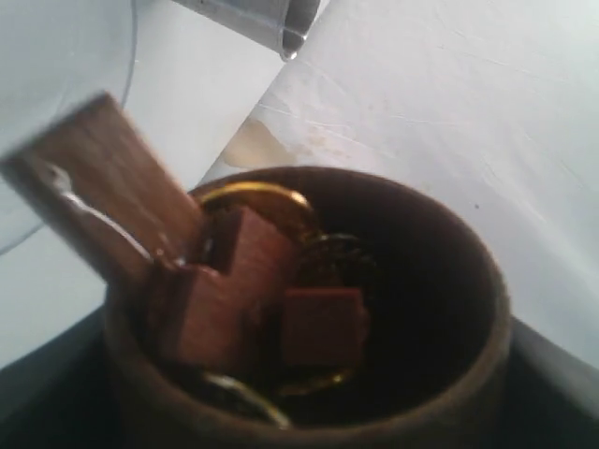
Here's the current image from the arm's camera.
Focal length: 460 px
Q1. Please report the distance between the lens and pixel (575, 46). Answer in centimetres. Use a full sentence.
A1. In camera coordinates, pixel (575, 46) has a depth of 98.8 cm.

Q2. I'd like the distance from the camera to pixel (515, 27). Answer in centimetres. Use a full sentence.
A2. The depth of pixel (515, 27) is 101.7 cm.

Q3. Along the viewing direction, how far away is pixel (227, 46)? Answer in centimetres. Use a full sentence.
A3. Seen from the camera, pixel (227, 46) lies at a depth of 60.6 cm.

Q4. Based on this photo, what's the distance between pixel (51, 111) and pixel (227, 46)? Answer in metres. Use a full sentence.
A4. Measured point to point, pixel (51, 111) and pixel (227, 46) are 0.314 m apart.

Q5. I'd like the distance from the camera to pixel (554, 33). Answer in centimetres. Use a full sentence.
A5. From the lens, pixel (554, 33) is about 101.0 cm away.

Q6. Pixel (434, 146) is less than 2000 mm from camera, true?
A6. Yes.

